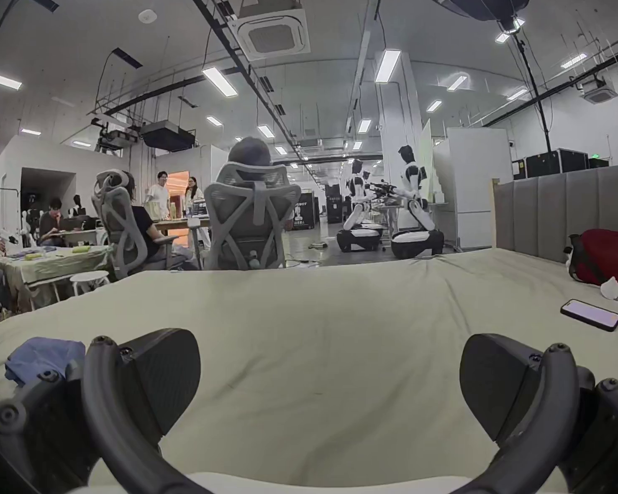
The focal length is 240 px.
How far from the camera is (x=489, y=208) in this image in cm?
263.8

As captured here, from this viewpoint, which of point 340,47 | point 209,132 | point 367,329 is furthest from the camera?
point 209,132

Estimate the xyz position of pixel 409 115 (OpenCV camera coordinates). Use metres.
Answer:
(2.612, -3.451, 5.259)

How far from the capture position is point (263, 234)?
131.7cm

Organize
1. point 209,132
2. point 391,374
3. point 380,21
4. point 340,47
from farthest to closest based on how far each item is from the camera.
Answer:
point 209,132
point 340,47
point 380,21
point 391,374

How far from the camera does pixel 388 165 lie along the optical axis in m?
5.69

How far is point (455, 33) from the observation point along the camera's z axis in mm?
3425

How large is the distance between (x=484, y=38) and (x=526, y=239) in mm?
6778

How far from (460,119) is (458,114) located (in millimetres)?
228

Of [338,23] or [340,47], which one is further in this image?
[340,47]

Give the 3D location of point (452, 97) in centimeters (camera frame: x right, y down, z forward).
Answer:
(506.1, -525.4, 627.6)

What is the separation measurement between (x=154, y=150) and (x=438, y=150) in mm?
8393

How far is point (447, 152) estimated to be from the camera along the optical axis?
2.85 m

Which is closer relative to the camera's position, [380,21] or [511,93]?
[380,21]

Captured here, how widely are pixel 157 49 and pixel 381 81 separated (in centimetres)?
556.5

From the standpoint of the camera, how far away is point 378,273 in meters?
0.92

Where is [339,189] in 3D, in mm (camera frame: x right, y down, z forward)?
(991, -1915, 7701)

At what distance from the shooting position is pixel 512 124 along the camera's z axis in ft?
17.28

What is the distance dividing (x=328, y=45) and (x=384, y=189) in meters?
4.81

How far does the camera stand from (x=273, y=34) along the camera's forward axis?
7.801ft

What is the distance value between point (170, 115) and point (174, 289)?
847.9cm

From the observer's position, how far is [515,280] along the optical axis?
0.57 meters
